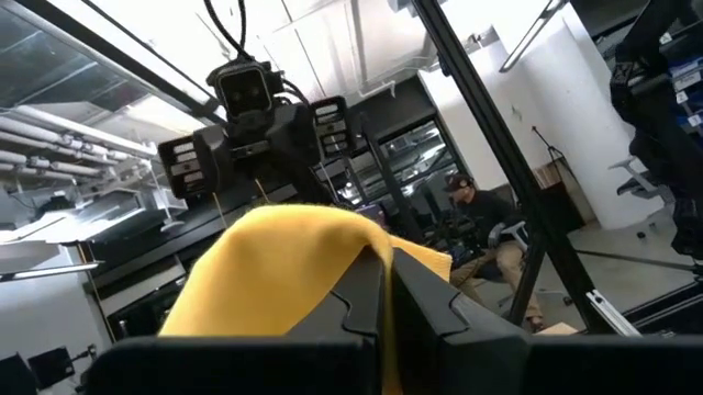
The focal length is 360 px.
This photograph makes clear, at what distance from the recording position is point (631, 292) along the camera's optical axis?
2516 millimetres

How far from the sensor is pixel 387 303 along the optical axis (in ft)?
0.284

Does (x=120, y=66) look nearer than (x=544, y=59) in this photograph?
Yes

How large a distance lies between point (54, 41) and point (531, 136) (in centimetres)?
446.3

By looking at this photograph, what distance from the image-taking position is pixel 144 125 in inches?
132.73

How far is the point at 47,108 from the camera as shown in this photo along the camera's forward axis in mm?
2523

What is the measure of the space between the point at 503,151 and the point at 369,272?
0.657 metres

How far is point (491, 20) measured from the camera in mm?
4130

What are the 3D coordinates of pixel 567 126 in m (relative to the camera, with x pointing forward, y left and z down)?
(3.921, -2.369, -0.824)

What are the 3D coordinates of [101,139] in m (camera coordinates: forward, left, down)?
(3.064, 2.190, -0.531)

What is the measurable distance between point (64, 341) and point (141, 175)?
212.8cm

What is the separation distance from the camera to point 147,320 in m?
4.652

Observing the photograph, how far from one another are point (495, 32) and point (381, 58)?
1.410 m

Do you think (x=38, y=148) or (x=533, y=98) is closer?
(x=38, y=148)

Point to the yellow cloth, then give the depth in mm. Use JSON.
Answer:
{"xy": [288, 263], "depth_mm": 107}

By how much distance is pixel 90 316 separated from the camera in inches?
174.97

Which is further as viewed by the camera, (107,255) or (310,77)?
(107,255)

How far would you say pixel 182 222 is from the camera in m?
4.805
